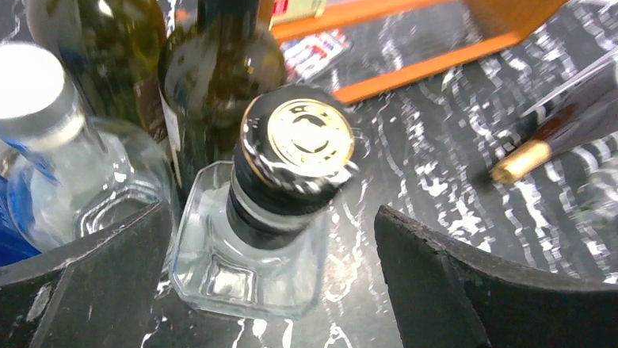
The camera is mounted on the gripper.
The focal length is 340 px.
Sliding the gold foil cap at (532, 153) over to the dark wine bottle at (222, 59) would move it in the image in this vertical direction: up.
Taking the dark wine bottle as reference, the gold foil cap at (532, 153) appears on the right side in the photo.
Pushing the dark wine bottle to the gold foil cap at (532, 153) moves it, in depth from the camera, farther
